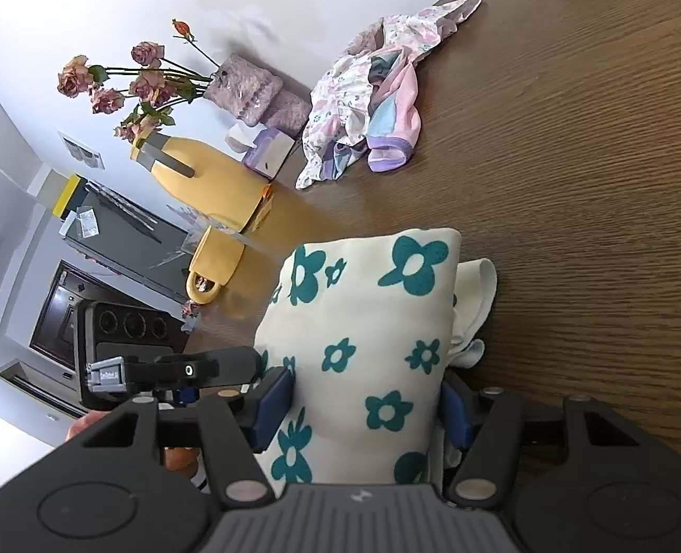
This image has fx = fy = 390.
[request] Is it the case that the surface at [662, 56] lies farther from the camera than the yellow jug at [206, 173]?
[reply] No
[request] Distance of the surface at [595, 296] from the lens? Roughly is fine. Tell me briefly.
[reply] The surface at [595, 296] sits about 12 centimeters away.
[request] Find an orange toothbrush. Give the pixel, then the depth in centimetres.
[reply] I don't see an orange toothbrush.
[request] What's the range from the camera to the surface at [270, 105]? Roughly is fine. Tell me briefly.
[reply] 82 centimeters, roughly.
